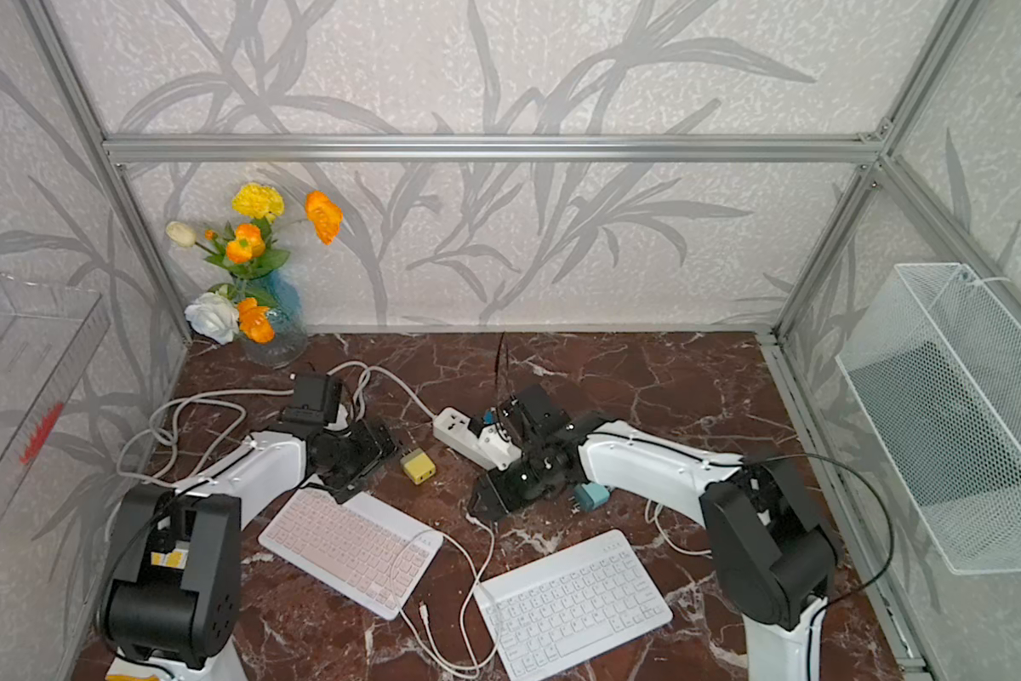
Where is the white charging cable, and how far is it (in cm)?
(658, 521), 95.3 cm
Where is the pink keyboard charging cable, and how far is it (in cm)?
(469, 676), 82.1 cm
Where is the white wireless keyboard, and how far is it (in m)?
(561, 610), 0.878 m
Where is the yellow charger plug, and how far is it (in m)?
(417, 464), 1.016 m
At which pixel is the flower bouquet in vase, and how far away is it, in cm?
(258, 310), 90.3 cm
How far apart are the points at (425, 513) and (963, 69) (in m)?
0.973
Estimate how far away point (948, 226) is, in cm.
84.4
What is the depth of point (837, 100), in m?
0.932
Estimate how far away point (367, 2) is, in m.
0.828
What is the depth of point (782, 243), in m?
1.131
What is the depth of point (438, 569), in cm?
92.2
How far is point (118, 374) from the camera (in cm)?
105.1
